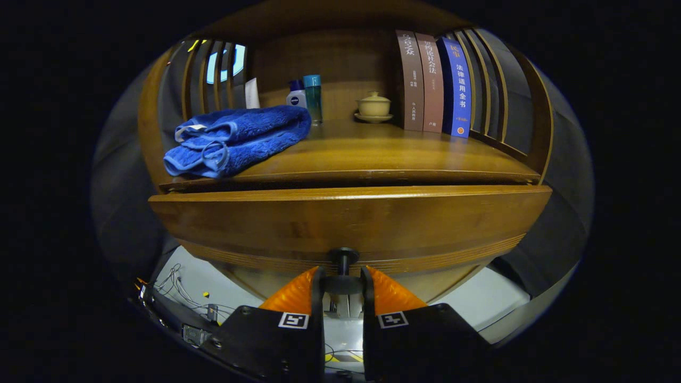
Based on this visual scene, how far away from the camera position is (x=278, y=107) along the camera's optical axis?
0.201m

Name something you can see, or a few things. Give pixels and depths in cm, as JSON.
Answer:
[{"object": "knob", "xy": [343, 259], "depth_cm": 12.4}, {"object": "drawer", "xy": [351, 221], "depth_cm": 11.2}, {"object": "folded towel", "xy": [233, 140], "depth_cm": 13.9}, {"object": "cream lidded cup", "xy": [374, 106], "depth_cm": 30.0}, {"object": "white blue-capped bottle", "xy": [296, 94], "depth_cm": 32.2}]

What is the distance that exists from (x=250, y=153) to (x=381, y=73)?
15.78 inches

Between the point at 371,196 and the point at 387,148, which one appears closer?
the point at 371,196

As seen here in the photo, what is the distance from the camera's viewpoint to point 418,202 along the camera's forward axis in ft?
0.333

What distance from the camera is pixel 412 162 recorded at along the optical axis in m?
0.137

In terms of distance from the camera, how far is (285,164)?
0.484 ft

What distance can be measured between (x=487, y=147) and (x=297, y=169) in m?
0.286

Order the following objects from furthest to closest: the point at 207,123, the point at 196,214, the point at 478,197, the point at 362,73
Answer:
the point at 362,73
the point at 207,123
the point at 196,214
the point at 478,197

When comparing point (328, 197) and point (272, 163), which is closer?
point (328, 197)

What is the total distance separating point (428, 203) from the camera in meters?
0.102

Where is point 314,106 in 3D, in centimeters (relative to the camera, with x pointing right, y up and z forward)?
(-6.4, 23.1, 32.6)

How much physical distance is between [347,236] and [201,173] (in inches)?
6.31

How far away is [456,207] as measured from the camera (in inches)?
4.05

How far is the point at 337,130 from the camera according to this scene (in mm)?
273

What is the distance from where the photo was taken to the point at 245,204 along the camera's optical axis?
10.7 cm

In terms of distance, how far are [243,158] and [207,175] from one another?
46 mm

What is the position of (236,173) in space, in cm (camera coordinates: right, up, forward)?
(-9.9, 2.6, 13.7)
